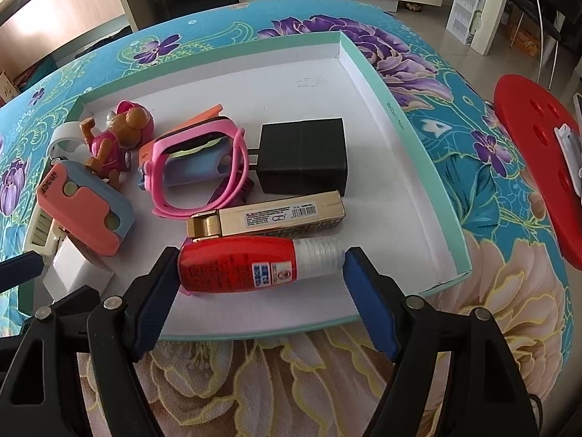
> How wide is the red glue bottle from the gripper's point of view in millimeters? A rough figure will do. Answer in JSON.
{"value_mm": 23}
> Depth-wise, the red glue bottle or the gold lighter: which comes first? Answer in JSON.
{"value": "red glue bottle"}
